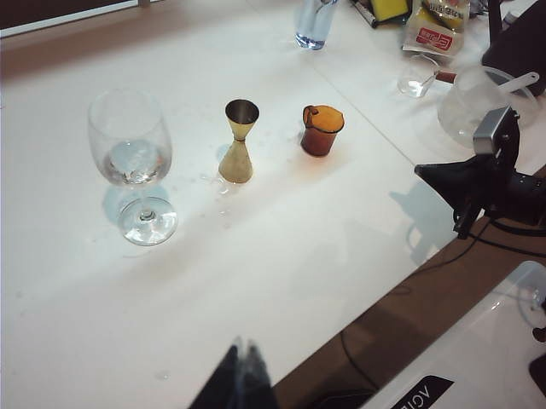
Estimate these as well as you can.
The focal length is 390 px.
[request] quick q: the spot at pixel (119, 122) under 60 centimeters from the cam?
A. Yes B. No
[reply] A
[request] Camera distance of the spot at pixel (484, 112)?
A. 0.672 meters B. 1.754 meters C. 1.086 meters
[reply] A
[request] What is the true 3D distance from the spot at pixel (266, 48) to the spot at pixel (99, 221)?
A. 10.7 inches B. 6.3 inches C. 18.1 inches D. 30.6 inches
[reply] C
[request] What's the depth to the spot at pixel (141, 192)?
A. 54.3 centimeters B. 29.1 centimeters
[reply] A
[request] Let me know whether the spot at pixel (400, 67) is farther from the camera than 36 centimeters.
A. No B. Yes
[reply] B
